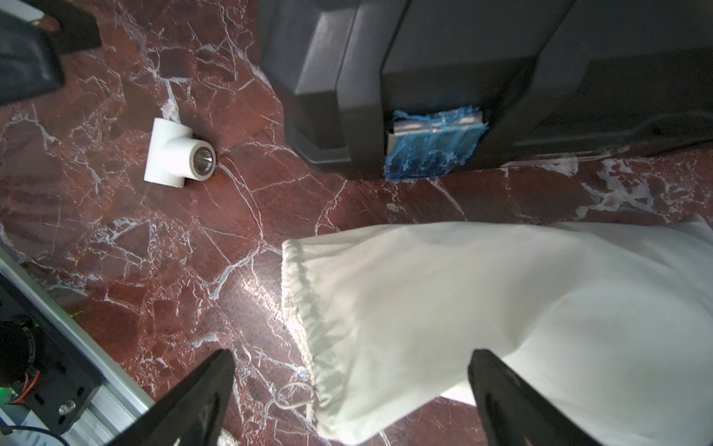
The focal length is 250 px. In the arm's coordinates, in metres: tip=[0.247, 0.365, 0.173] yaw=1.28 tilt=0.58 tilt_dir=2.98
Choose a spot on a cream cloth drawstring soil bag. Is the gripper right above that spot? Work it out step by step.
Cream cloth drawstring soil bag: at (360, 279)
Spot straight below the gripper: (356, 336)
Error right in the image ≈ 0.001 m
Error up in the image ≈ 0.024 m
Image right, in the arm's axes = (cos(yaw), sin(yaw)) = (cos(1.28), sin(1.28)) = (0.287, 0.958)
Image up, in the arm's axes = (-sin(yaw), cos(yaw)) = (-0.958, 0.287)
Move = error right × image right + error up × image up = 0.001 × (0.287, 0.958) + 0.024 × (-0.958, 0.287) = (-0.023, 0.008) m
Target = tip + move = (0.247, 0.365) + (-0.023, 0.008) = (0.224, 0.373) m
Length of the move = √((-0.023)² + 0.008²) = 0.024 m
Lined up (within 0.02 m)? 0.024 ≥ 0.02, so no
